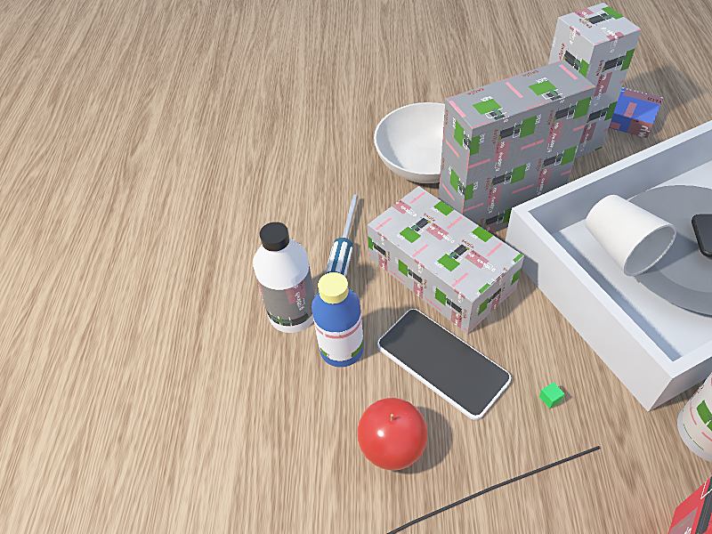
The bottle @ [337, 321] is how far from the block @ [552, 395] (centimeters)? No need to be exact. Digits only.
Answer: 24
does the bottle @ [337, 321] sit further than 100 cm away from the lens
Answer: no
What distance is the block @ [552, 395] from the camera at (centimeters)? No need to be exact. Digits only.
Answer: 66
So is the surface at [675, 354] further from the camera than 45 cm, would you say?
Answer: yes
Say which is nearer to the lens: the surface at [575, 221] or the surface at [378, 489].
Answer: surface at [378, 489]
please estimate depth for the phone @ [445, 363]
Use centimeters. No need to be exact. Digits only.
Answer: 70
